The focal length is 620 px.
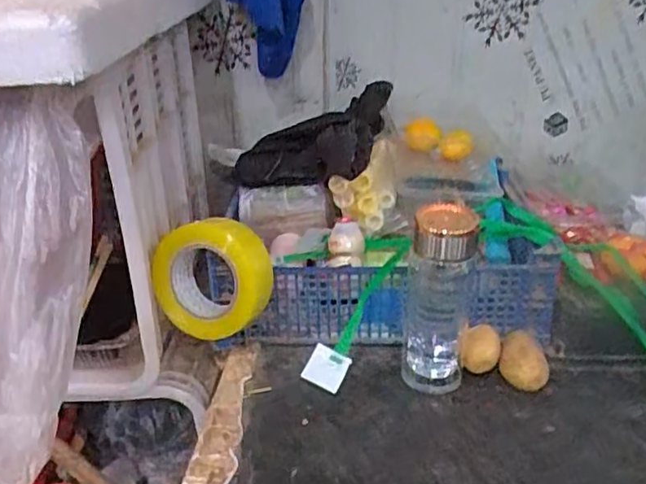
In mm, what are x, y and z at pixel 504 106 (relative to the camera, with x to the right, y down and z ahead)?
(250, -186, 861)

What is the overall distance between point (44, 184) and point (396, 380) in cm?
40.0

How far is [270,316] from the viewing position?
2.324 feet

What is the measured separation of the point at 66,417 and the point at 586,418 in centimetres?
74.6

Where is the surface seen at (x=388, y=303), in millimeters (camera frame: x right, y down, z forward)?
(72, 69, 696)

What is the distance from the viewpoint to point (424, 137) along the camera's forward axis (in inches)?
30.56

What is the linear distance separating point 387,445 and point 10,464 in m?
0.323

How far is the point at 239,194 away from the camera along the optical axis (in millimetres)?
788

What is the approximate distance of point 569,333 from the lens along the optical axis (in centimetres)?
70.2

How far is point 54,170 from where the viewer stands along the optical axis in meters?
0.516

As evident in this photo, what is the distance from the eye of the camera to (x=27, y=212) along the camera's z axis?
1.672ft

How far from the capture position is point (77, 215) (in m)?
0.513

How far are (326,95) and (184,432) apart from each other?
1.783 feet

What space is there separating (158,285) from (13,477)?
245 millimetres

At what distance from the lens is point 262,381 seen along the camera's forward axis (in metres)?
0.677

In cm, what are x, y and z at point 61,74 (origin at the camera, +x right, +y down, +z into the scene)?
(-20.3, -13.1, 47.9)

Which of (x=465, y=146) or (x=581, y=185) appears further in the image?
(x=581, y=185)

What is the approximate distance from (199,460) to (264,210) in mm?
321

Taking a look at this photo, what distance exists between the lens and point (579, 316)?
70.3cm

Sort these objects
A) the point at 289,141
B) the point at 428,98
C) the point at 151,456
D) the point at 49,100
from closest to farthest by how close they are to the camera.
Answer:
the point at 49,100, the point at 289,141, the point at 428,98, the point at 151,456

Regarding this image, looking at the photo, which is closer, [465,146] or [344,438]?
[344,438]

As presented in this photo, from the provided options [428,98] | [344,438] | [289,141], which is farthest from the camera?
[428,98]
